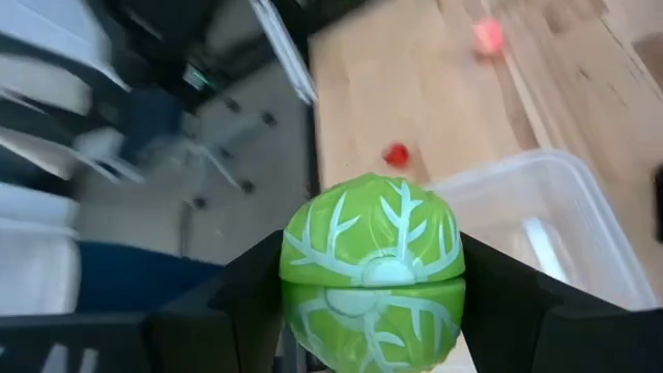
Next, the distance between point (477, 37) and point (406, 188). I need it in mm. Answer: 312 mm
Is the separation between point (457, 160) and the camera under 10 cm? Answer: no
